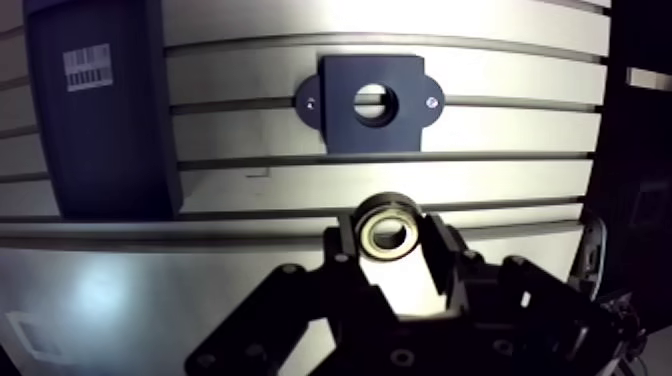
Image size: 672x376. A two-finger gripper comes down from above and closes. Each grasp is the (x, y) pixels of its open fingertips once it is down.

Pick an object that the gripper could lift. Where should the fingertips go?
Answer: [[358, 156], [359, 44]]

